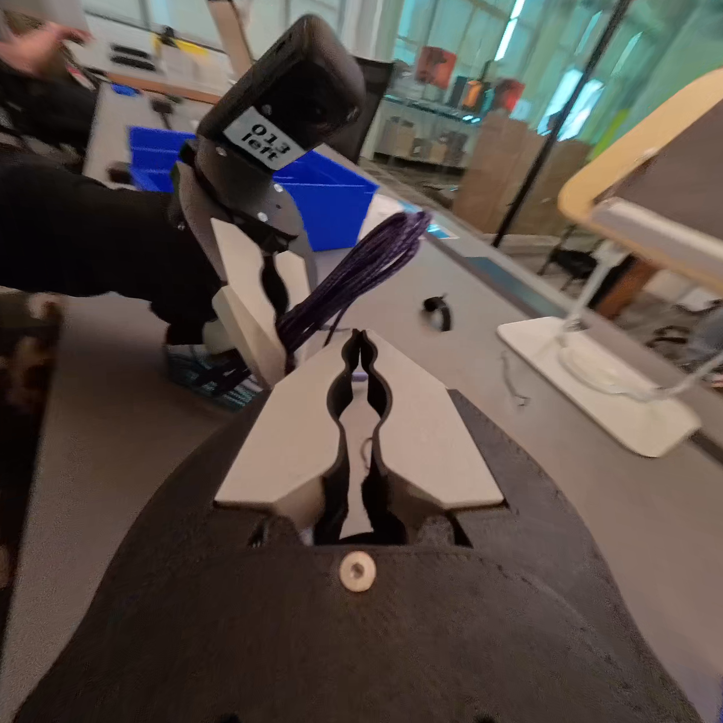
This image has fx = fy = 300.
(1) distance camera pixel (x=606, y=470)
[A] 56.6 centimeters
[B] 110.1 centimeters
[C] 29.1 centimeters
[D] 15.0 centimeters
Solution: [C] 29.1 centimeters
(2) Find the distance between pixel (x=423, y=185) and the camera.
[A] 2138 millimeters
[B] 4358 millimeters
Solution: [B] 4358 millimeters
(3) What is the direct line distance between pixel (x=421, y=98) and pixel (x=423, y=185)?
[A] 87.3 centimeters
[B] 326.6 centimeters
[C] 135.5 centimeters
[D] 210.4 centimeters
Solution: [C] 135.5 centimeters
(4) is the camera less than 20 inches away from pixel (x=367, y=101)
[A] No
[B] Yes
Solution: [A] No
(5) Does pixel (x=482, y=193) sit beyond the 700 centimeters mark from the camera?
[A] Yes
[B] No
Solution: [B] No
